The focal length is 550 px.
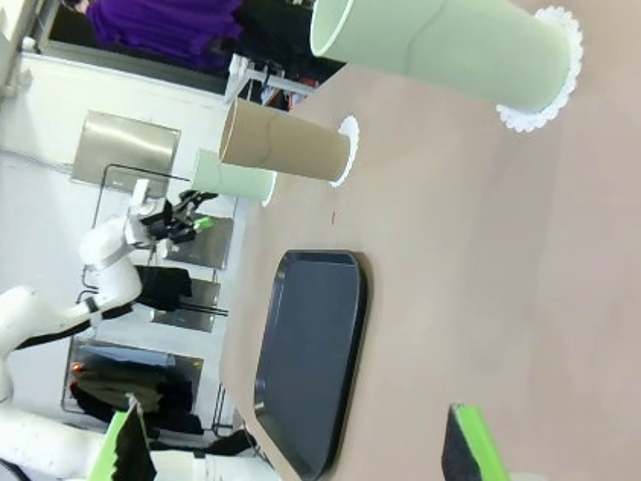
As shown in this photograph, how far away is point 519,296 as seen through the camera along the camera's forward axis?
0.346 meters

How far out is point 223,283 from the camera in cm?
439.5

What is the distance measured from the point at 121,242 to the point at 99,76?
3.720 meters

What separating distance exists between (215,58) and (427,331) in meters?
2.486

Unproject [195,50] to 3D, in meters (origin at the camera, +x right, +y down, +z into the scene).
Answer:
(-0.593, -0.924, 2.522)

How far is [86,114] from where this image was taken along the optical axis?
4.263 metres

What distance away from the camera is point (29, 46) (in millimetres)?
4252

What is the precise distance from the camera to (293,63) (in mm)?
2545

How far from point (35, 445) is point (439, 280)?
2.937 ft

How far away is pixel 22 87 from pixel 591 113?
487.6cm

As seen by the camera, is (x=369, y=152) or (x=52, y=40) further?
(x=52, y=40)

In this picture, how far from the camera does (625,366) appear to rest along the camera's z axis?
0.821 feet

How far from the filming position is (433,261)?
1.501 ft

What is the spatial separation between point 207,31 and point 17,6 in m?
2.667

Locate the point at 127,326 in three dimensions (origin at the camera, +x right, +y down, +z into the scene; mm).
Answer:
(-1555, 687, 4221)

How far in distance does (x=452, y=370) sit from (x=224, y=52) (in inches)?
95.29

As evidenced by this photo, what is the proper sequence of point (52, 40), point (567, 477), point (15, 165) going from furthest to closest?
point (52, 40), point (15, 165), point (567, 477)

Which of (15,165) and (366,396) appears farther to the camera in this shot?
(15,165)

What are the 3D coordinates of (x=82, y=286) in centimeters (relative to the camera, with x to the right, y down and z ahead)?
(-189.4, 36.0, 411.8)

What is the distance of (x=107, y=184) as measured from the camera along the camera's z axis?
4248mm

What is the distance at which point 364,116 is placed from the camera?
0.679 m

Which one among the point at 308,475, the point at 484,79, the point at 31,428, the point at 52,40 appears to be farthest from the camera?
the point at 52,40

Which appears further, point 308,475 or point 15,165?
point 15,165
